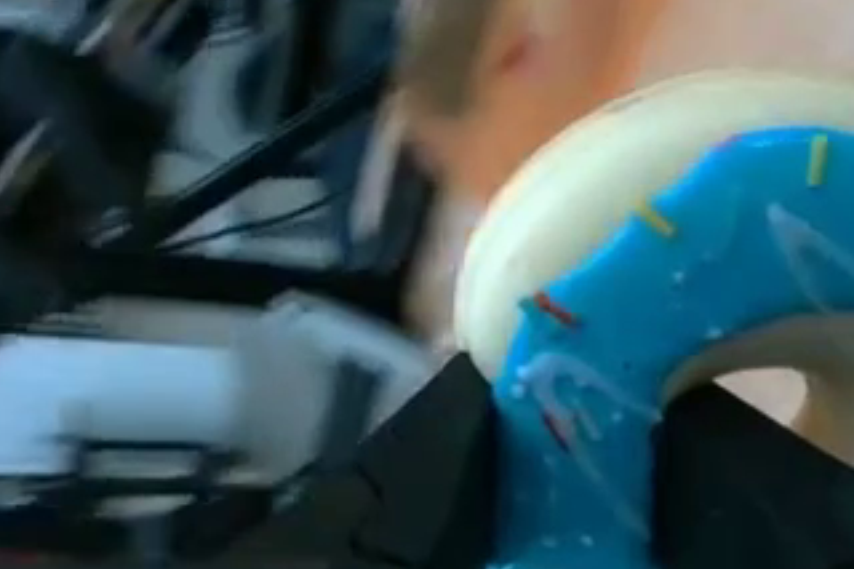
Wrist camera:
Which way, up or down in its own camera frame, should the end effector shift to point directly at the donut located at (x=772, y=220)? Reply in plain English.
Going by the hand-eye camera, the hand must shift toward the donut located at (x=772, y=220) up.
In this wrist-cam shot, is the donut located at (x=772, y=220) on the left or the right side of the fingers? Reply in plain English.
Horizontally, the donut located at (x=772, y=220) is offset from the gripper to the right.
